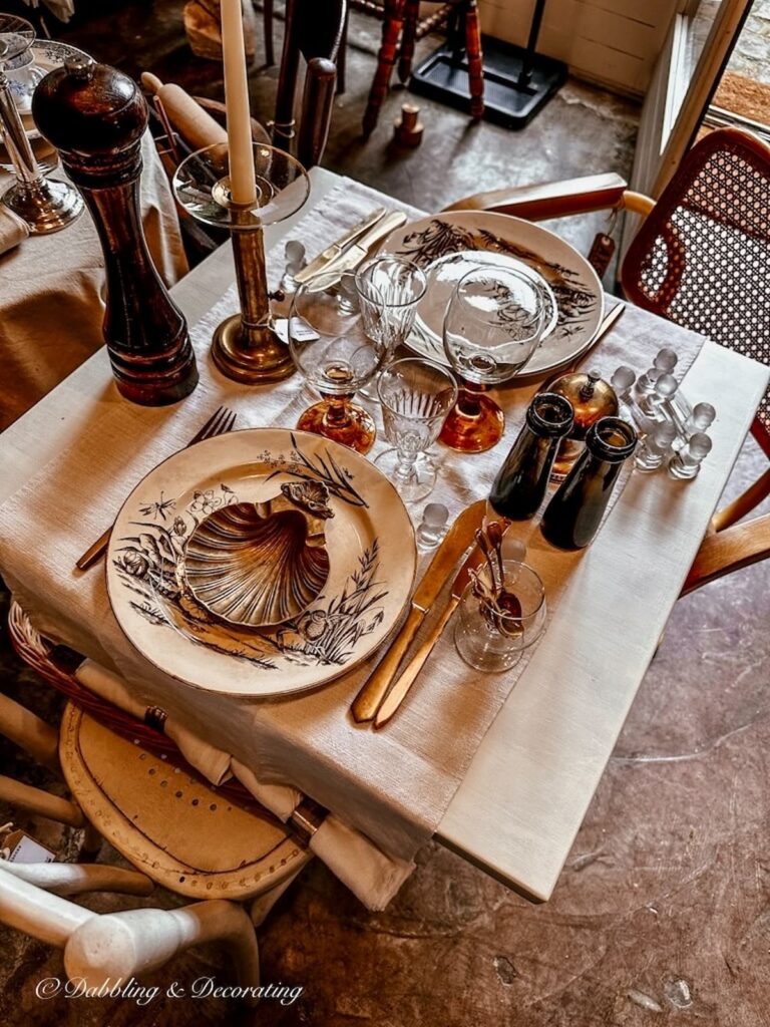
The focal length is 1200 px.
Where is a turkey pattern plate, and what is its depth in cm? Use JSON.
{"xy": [261, 561], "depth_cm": 96.9}
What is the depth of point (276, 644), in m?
0.93
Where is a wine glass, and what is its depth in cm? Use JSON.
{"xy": [488, 347], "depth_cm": 107.4}
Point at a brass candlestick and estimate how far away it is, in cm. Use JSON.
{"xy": [246, 227], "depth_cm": 98.3}
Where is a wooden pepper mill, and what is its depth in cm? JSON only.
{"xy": [112, 202], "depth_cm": 94.8}
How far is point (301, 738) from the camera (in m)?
0.90
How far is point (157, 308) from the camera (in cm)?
101.9
